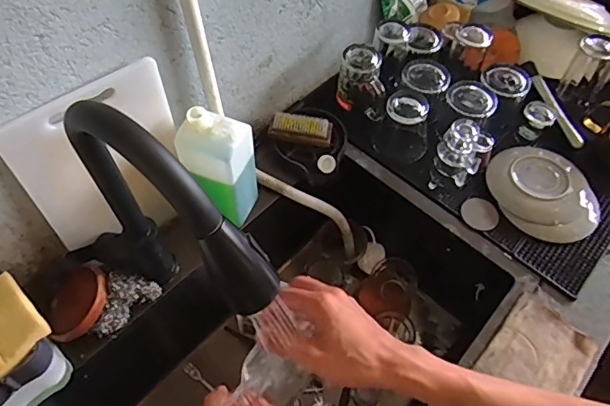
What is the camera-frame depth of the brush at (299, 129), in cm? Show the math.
Edge pixels: (271, 124), (332, 135)
Physical size across the line of sight ≈ 10.7 cm
Size in pixels = √((332 - 271)² + (135 - 124)²) = 62 px
Focal length ≈ 490 px
Distance from the camera = focal length · physical size / size in pixels = 490 · 10.7 / 62 = 84.6 cm
